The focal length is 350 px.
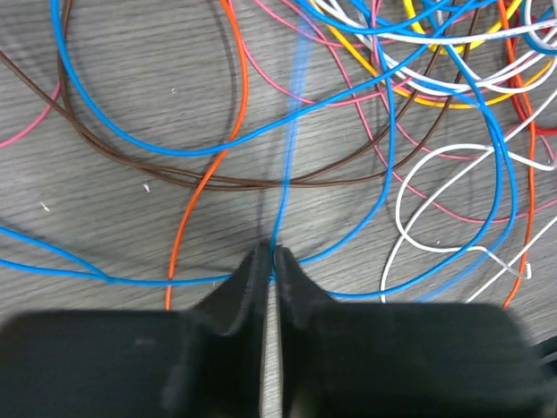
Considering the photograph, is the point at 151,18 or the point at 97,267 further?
the point at 97,267

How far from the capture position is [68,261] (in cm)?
13.0

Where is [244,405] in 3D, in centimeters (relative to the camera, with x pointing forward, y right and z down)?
(6.7, -0.6, 3.8)

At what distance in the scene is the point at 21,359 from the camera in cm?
3.1

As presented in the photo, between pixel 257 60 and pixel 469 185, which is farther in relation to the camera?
pixel 469 185

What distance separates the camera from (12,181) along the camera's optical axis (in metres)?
0.116

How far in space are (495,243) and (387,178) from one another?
0.298ft

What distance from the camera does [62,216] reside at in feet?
0.408

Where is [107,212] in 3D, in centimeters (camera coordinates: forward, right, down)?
(12.9, -6.3, 0.1)

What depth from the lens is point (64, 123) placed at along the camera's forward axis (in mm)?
115

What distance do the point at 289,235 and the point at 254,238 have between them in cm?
1.6

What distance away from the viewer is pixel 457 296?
0.654 ft

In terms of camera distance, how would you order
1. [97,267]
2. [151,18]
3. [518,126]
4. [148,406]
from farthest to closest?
[518,126]
[97,267]
[151,18]
[148,406]

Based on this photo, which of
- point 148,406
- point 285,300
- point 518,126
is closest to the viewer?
point 148,406

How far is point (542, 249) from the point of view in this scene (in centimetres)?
20.9

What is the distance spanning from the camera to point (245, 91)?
0.412 ft

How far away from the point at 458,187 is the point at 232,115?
11.7cm

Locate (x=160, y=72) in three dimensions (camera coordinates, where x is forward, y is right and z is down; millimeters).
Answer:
(119, -40, -46)

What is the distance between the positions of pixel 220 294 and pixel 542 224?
0.666ft

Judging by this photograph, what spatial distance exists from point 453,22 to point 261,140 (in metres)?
0.089

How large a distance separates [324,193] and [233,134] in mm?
48

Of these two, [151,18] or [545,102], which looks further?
[545,102]

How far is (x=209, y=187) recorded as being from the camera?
13.6 cm
